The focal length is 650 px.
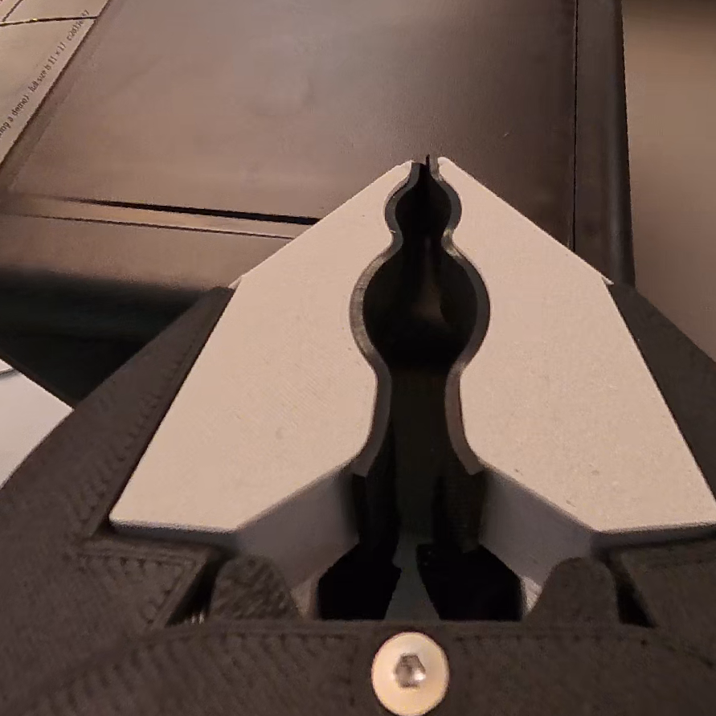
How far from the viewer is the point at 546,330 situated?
8.6 cm

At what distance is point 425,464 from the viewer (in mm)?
188

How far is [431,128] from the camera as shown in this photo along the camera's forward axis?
0.16 meters

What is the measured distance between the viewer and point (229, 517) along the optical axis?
0.07m

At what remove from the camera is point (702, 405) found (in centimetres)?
7.5

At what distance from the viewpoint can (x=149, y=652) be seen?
2.37 inches

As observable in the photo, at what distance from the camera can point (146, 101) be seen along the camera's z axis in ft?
0.57

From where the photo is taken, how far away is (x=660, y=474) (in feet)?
0.23

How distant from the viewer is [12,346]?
0.18 metres
